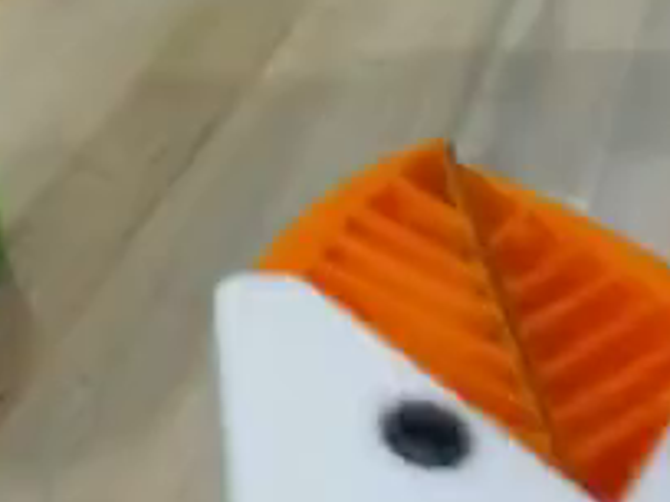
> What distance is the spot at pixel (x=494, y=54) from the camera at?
0.553 m
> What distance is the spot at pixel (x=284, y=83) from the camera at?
0.519 m
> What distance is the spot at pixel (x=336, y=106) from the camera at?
0.508 m
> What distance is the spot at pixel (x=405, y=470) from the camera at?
0.115 m
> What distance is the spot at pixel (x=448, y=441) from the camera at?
0.122 m
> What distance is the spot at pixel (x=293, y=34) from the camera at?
0.551 m
